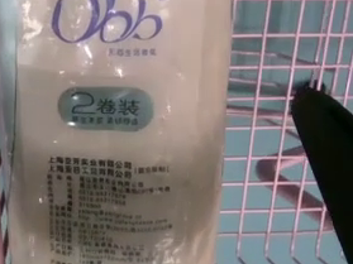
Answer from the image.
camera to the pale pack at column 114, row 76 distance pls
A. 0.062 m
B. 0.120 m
B
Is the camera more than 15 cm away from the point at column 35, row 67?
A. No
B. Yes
A
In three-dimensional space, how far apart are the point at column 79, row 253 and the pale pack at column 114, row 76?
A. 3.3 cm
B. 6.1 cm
B
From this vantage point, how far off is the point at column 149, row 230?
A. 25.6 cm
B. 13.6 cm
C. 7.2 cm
B
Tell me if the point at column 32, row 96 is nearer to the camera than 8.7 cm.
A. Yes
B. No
B
